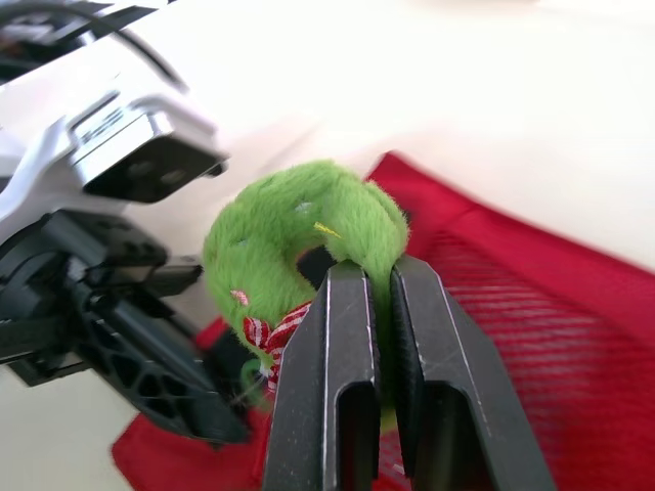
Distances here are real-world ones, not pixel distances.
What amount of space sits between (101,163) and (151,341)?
6.3cm

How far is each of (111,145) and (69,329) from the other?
6.3 centimetres

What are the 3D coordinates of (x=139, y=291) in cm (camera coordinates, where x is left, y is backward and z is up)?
(6.9, -14.5, -1.7)

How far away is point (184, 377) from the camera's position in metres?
0.122

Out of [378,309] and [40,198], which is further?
[40,198]

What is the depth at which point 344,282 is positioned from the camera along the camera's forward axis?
2.97 inches

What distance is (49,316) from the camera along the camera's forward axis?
127 mm

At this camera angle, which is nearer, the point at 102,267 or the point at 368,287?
the point at 368,287

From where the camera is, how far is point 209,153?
0.511 feet

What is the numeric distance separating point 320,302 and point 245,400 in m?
0.070

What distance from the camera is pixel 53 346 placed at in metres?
0.127

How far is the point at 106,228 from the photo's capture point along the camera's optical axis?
14.7 cm

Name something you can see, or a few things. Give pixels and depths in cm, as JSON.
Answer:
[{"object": "red-and-white checked ribbon", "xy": [268, 333], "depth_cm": 10.4}]

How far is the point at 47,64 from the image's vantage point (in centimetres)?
45.2

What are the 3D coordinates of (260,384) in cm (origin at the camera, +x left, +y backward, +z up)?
(2.1, -12.5, -4.4)

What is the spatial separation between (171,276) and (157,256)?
0.026 metres

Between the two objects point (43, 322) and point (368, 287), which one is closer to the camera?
point (368, 287)

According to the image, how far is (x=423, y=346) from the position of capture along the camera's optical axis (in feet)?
0.204
